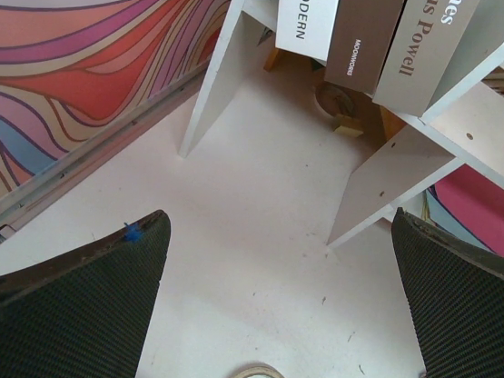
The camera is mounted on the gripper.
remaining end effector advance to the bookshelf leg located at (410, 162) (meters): 0.199
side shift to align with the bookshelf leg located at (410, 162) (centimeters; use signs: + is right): 15.1
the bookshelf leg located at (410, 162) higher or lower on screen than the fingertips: higher
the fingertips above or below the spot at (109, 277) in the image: above
